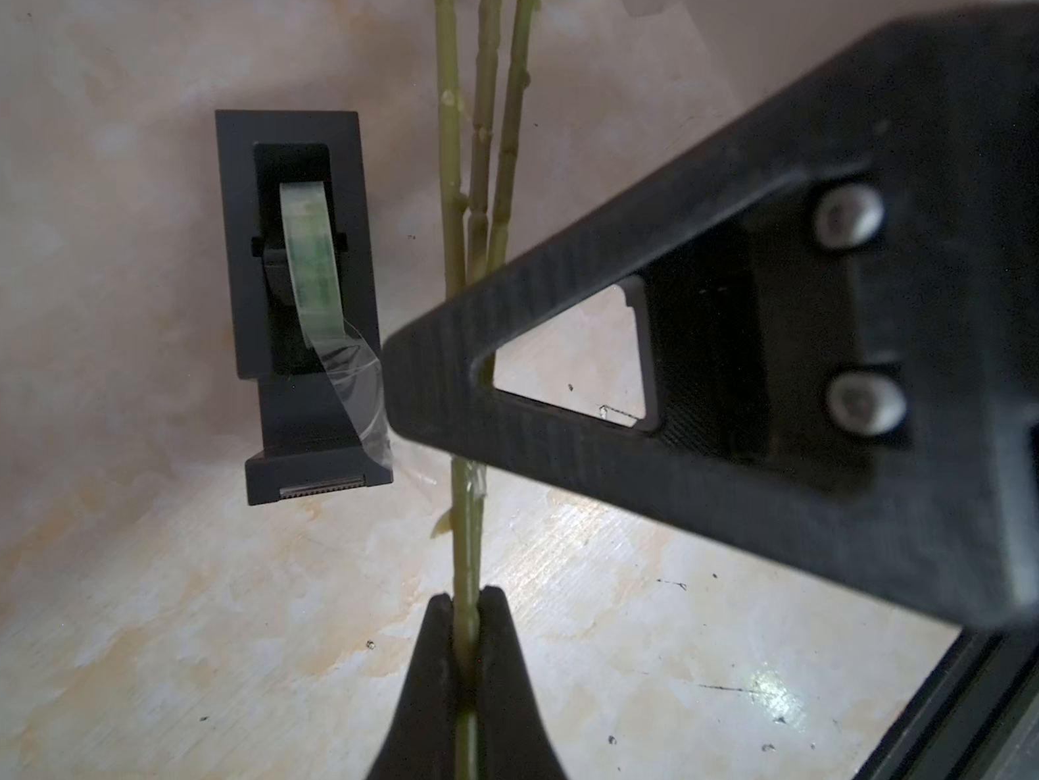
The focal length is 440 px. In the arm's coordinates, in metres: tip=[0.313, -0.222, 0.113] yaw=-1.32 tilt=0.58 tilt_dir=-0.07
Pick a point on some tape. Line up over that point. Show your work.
Tape: at (304, 280)
Where the gripper would land: (410, 514)
Offset right in the image ≈ -0.037 m
Offset up in the image ≈ 0.078 m
Image right, in the arm's axes = (cos(yaw), sin(yaw)) = (cos(-1.32), sin(-1.32)) = (0.248, -0.969)
Image up, in the arm's axes = (-sin(yaw), cos(yaw)) = (0.969, 0.248)
Move = offset right × image right + offset up × image up = -0.037 × (0.248, -0.969) + 0.078 × (0.969, 0.248) = (0.066, 0.055) m
New position = tip + move = (0.313, -0.222) + (0.066, 0.055) = (0.379, -0.167) m
Distance to move = √(0.066² + 0.055²) = 0.086 m
Lined up before moving (within 0.02 m)? 0.086 ≥ 0.02, so no
